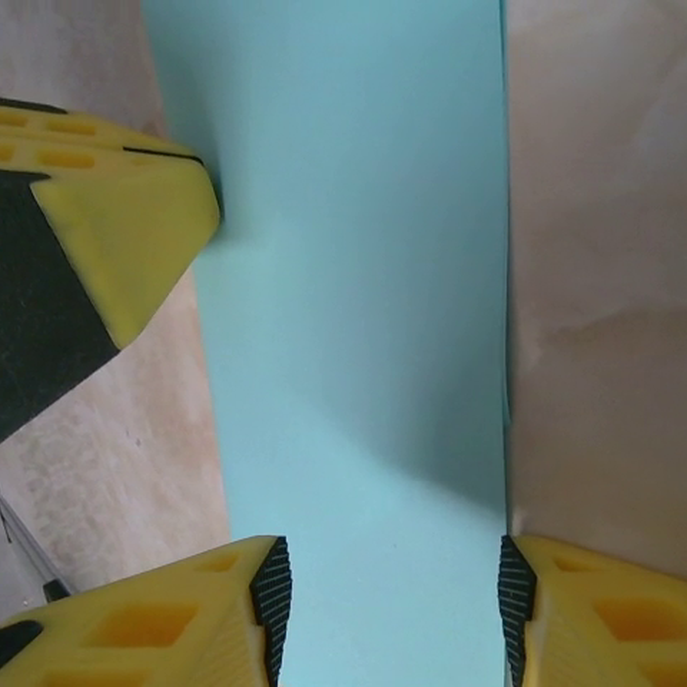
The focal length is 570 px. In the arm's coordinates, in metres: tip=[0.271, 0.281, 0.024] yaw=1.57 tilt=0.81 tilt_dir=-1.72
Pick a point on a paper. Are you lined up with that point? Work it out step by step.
Paper: at (345, 122)
Going straight down, the gripper lands at: (452, 524)
Error right in the picture ≈ -0.025 m
Error up in the picture ≈ 0.069 m
Picture right, in the arm's axes = (cos(yaw), sin(yaw)) = (cos(1.57), sin(1.57)) = (0.001, 1.000)
Picture up, in the arm's axes = (-sin(yaw), cos(yaw)) = (-1.000, 0.001)
Move = error right * picture right + error up * picture up = -0.025 * (0.001, 1.000) + 0.069 * (-1.000, 0.001) = (-0.069, -0.025) m
New position = tip + move = (0.271, 0.281) + (-0.069, -0.025) = (0.202, 0.256) m
Length of the move = sqrt((-0.069)^2 + (-0.025)^2) = 0.073 m
Lined up (within 0.02 m)? 0.073 >= 0.02, so no
